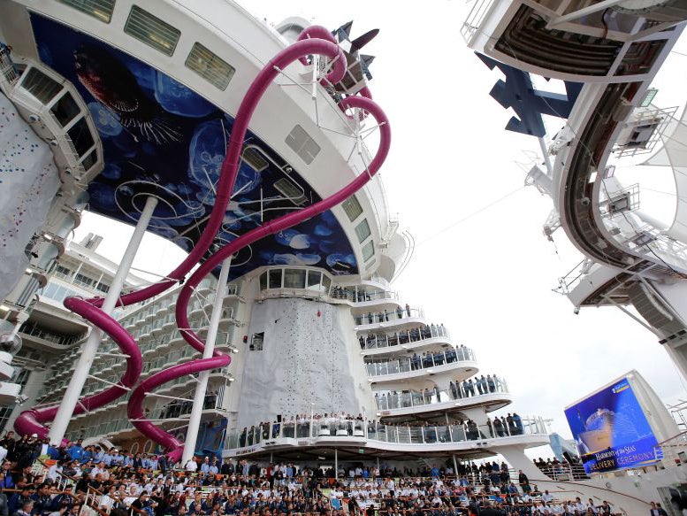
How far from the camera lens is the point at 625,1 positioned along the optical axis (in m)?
7.03

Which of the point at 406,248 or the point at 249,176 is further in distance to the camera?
the point at 406,248

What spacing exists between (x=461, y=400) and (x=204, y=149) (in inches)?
819

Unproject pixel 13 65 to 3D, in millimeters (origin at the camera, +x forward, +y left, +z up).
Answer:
(14773, 13172, 7699)

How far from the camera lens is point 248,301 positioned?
29.3m

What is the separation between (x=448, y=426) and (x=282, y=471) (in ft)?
32.0

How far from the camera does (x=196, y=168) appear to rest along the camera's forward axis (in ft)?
64.5

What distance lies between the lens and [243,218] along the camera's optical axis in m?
22.7

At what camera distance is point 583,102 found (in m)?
11.0

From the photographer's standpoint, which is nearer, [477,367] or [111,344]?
[477,367]

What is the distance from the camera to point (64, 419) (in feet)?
47.1

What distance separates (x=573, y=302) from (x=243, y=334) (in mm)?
21923

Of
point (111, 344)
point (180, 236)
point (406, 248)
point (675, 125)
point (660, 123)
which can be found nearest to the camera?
point (660, 123)

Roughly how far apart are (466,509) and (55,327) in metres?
45.4

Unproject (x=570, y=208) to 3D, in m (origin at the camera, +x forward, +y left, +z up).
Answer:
(14.51, -8.91, 1.94)

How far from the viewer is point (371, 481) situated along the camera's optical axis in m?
17.6

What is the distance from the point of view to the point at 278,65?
1452 centimetres

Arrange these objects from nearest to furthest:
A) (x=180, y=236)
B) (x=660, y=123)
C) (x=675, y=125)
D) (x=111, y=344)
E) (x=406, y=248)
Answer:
(x=660, y=123) → (x=675, y=125) → (x=180, y=236) → (x=406, y=248) → (x=111, y=344)

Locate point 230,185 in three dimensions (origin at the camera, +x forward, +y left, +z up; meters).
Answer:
(17.27, 5.28, 3.38)

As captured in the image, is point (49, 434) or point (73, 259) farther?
point (73, 259)

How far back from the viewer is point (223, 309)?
29.6 meters

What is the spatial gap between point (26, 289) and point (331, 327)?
17818 millimetres

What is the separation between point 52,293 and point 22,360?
874cm
